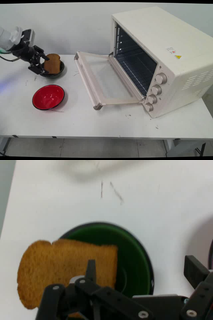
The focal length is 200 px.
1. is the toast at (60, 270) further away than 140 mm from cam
yep
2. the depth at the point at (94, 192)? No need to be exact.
about 314 mm
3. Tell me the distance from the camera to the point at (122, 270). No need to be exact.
about 268 mm
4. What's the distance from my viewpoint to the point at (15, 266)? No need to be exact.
about 316 mm
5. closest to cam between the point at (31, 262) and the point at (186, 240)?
the point at (31, 262)
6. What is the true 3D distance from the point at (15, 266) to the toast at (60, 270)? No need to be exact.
about 118 mm
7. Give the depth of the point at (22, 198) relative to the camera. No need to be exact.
about 333 mm
